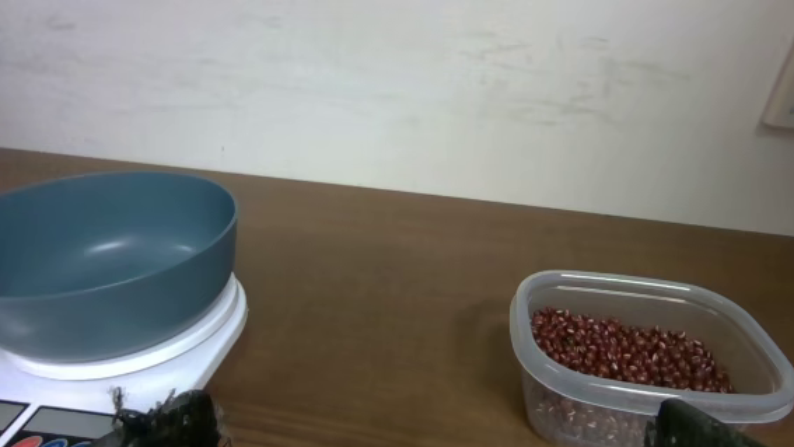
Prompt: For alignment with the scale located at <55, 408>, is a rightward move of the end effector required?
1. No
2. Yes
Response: 1

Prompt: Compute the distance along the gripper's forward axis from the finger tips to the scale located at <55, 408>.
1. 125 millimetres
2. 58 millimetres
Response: 1

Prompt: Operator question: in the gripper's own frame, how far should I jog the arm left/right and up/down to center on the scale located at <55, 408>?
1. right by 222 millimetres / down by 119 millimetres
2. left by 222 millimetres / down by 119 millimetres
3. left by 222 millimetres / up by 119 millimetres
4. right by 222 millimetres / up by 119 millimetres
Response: 2

